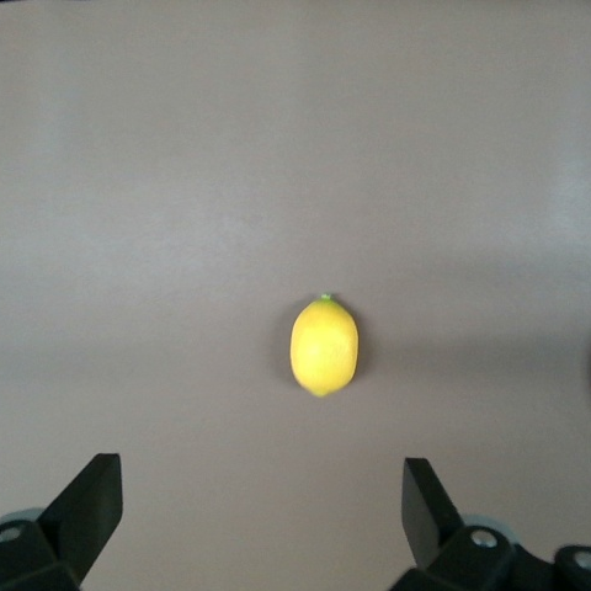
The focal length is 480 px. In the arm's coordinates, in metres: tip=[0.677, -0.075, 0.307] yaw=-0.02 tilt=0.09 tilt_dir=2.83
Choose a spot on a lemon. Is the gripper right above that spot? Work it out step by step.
Lemon: at (323, 350)
Where the gripper would land: (307, 352)
Gap right in the image: about 0.014 m
Gap up in the image: about 0.002 m
Image right, in the arm's axes = (cos(yaw), sin(yaw)) = (cos(-0.02), sin(-0.02)) = (1.000, -0.020)
Image up, in the arm's axes = (-sin(yaw), cos(yaw)) = (0.020, 1.000)
Move = gap right * image right + gap up * image up = 0.014 * (1.000, -0.020) + 0.002 * (0.020, 1.000) = (0.014, 0.002) m
Goal = tip + move = (0.677, -0.075) + (0.014, 0.002) = (0.691, -0.073) m
Length of the move = sqrt(0.014^2 + 0.002^2) = 0.014 m
Lined up (within 0.02 m)? 0.014 < 0.02, so yes
